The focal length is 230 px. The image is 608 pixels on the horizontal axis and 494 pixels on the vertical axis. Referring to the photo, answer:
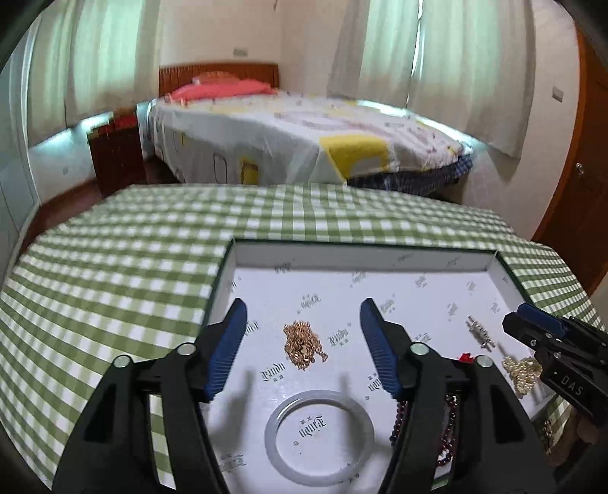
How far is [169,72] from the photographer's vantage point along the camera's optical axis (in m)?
1.432

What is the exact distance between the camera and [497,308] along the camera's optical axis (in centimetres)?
20.3

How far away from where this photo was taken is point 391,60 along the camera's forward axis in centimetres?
125.2

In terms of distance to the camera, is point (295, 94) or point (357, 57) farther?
point (295, 94)

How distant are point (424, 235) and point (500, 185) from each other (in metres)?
1.507

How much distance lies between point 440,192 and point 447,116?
57.9cm

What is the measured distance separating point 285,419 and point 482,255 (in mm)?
287

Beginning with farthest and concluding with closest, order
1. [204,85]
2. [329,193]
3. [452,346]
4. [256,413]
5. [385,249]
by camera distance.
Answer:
[204,85] → [329,193] → [385,249] → [452,346] → [256,413]

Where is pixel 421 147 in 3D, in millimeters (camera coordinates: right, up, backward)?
(457, 380, -774)

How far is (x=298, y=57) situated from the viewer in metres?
1.925

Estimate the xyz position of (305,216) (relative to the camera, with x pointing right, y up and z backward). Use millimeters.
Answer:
(1, 39, -315)

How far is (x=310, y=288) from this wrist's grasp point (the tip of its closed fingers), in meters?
0.086

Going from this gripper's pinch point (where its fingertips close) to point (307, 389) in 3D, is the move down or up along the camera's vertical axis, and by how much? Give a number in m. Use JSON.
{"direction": "down", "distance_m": 0.066}

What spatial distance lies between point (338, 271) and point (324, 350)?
0.293ft

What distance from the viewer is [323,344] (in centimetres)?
17.2

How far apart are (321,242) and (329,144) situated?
0.267 meters

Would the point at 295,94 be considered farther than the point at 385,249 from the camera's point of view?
Yes

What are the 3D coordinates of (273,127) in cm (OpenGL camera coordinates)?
(-7.0, 26.3, -47.2)

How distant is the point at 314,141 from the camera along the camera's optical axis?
16.15 inches

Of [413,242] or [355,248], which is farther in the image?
[413,242]

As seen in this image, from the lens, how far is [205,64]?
162.3 centimetres

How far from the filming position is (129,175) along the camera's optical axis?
1.465 meters

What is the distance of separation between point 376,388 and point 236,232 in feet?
0.741

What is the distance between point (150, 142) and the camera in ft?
5.367

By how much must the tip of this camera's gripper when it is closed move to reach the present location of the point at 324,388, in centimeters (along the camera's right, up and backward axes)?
(1.4, -6.6, -1.2)

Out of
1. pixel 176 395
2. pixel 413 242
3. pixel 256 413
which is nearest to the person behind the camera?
pixel 176 395

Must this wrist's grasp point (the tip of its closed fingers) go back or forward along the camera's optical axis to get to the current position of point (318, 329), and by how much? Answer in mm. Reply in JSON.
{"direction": "forward", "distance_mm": 52}
